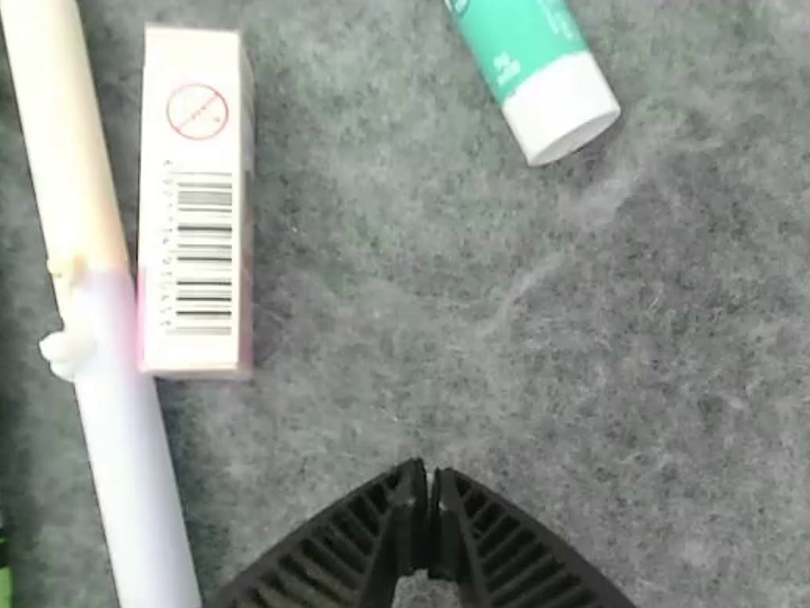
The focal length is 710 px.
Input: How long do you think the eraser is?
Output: 68mm
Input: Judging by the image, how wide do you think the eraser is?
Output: 20mm
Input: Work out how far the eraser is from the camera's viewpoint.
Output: 138mm
